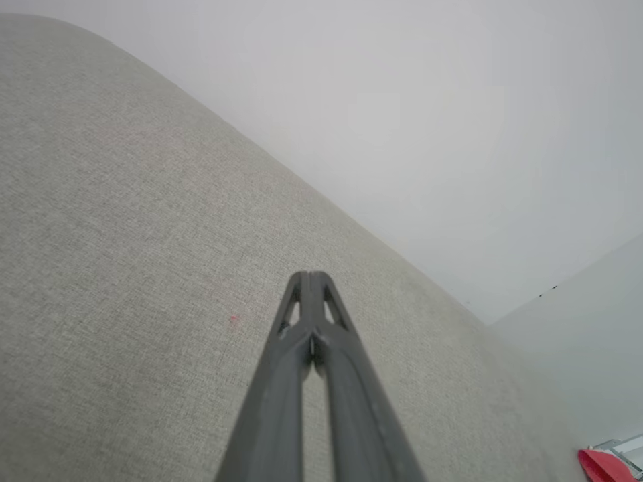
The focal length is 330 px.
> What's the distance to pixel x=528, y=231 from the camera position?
About 0.710 metres.
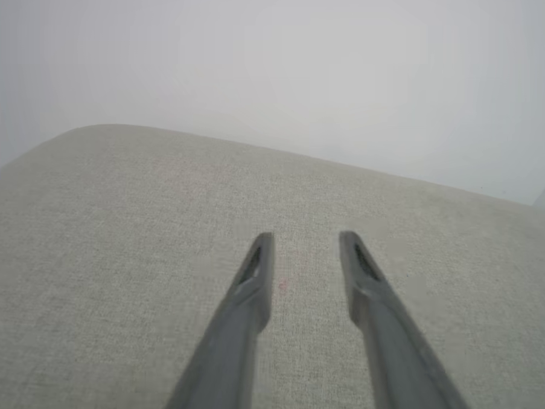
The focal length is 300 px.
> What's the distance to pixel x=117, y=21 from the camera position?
About 0.541 metres.
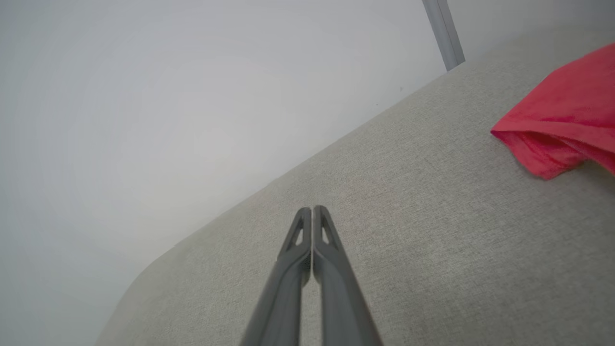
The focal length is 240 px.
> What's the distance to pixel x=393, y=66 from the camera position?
About 0.533 metres.
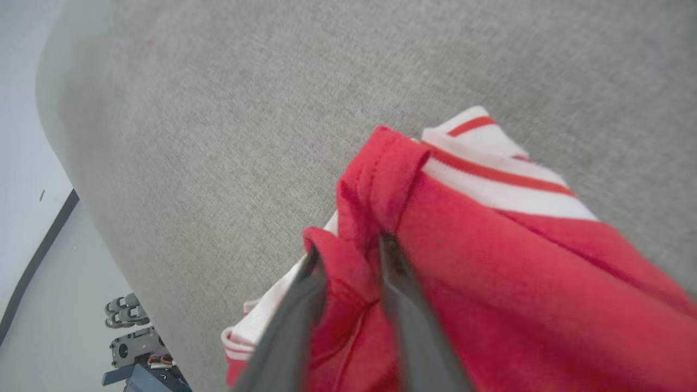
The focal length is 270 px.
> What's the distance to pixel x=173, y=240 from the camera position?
About 0.167 metres.
